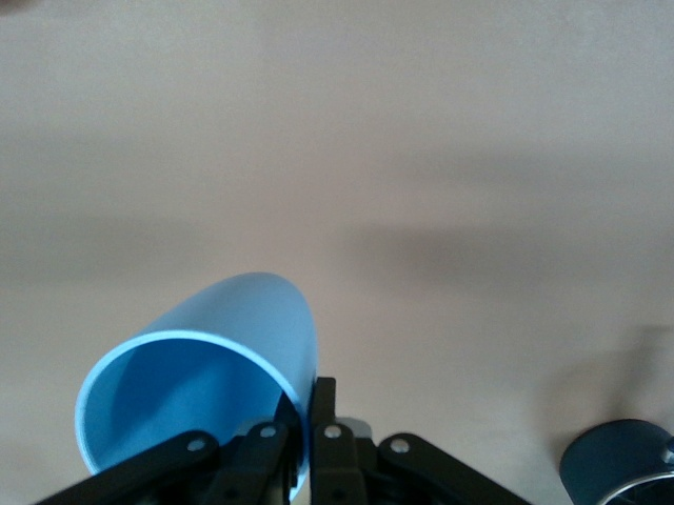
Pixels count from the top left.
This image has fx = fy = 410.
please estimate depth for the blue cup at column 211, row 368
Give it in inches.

8.3

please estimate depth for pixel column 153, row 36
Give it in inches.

14.1

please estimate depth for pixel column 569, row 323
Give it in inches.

18.8

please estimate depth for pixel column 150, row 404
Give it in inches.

6.7

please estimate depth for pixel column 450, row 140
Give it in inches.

15.5

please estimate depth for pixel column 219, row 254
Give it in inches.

17.5

